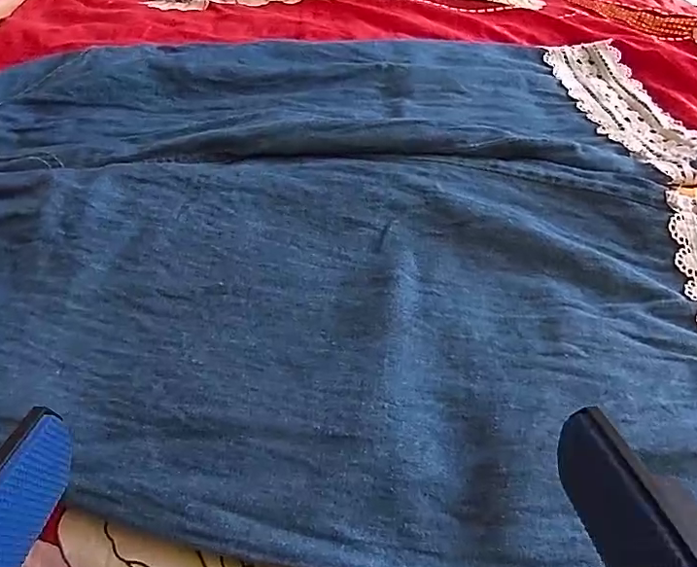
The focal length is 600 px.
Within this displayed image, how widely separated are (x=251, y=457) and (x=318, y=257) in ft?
0.310

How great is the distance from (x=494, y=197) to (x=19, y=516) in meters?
0.244

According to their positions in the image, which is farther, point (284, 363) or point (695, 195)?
point (695, 195)

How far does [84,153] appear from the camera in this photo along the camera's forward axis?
1.024ft

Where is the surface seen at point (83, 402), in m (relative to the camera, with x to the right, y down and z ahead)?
(-0.096, 0.044, 0.202)

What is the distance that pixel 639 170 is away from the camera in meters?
0.296

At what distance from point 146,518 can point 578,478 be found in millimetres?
140

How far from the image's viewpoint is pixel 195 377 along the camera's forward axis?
0.696ft

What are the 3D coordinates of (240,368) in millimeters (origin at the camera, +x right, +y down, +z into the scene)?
(-39, 31, 215)

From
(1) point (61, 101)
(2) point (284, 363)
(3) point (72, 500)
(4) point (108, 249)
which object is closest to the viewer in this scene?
(3) point (72, 500)

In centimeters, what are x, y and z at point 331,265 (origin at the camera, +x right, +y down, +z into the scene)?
(-0.7, -0.7, 25.1)

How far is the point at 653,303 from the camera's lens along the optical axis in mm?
238

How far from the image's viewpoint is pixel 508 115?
1.197 feet

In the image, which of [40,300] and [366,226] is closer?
[40,300]

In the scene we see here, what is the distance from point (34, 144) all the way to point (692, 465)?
0.376 m

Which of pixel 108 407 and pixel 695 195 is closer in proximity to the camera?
pixel 108 407

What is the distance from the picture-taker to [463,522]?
183mm

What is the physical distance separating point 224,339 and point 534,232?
0.457 ft

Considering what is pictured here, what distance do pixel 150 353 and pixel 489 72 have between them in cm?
30.1

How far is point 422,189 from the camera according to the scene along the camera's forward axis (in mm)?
278

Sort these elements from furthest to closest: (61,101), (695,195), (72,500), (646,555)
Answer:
(61,101)
(695,195)
(72,500)
(646,555)

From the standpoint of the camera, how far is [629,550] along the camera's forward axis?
0.082 meters

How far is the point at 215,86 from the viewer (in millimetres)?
370
